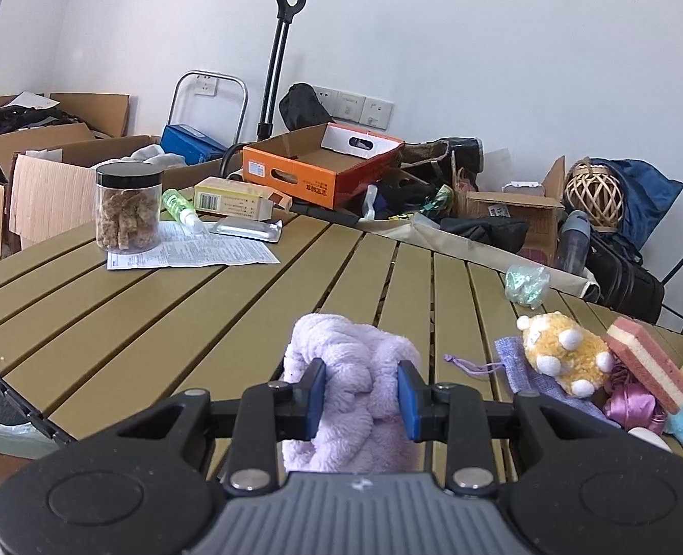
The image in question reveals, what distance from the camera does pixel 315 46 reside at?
103.8 cm

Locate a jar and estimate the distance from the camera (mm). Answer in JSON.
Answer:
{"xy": [129, 207], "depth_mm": 381}

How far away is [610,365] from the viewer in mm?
280

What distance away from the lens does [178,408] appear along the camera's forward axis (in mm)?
86

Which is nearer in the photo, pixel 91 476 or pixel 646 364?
pixel 91 476

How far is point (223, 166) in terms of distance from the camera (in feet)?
2.45

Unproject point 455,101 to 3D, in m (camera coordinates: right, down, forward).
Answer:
(0.338, -0.530, 1.022)

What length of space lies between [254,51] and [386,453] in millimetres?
1280

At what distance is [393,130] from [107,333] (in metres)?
1.03

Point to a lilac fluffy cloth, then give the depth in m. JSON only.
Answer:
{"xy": [353, 383], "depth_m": 0.133}

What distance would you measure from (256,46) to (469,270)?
1.01 meters

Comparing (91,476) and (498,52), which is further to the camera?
(498,52)

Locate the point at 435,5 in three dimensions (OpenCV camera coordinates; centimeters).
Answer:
(27.3, -82.8, 91.4)

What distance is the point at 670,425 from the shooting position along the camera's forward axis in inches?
10.22

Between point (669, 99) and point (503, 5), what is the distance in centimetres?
66.5

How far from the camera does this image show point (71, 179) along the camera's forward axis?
0.65 meters

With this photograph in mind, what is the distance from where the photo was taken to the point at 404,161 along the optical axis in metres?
1.02

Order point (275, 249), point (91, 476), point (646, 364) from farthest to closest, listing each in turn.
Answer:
1. point (275, 249)
2. point (646, 364)
3. point (91, 476)

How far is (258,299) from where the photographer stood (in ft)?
1.26

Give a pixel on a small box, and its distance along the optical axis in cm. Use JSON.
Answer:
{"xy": [233, 199], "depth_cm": 55.7}
